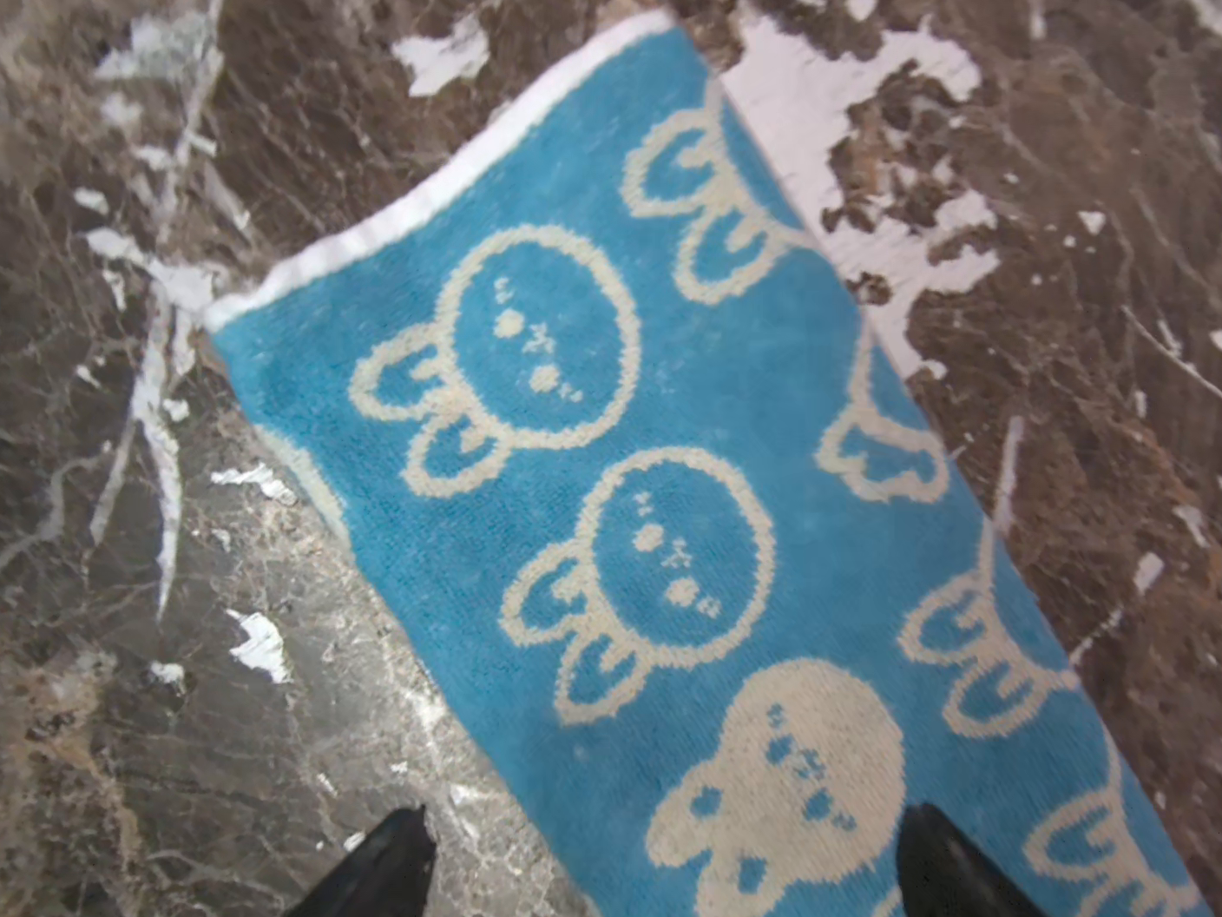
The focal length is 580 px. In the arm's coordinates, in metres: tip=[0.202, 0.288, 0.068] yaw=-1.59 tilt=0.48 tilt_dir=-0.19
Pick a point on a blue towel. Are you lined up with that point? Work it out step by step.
Blue towel: pixel (570, 387)
Going straight down, the gripper lands at: (638, 737)
Offset right in the picture ≈ -0.016 m
Offset up in the picture ≈ 0.078 m
Picture right, in the arm's axes = (cos(yaw), sin(yaw)) = (cos(-1.59), sin(-1.59)) = (-0.019, -1.000)
Picture up, in the arm's axes = (-sin(yaw), cos(yaw)) = (1.000, -0.019)
Move = offset right · picture right + offset up · picture up = -0.016 · (-0.019, -1.000) + 0.078 · (1.000, -0.019) = (0.078, 0.015) m
New position = tip + move = (0.202, 0.288) + (0.078, 0.015) = (0.280, 0.303) m
Length of the move = √(0.078² + 0.015²) = 0.079 m
Lined up (within 0.02 m)? 0.079 ≥ 0.02, so no
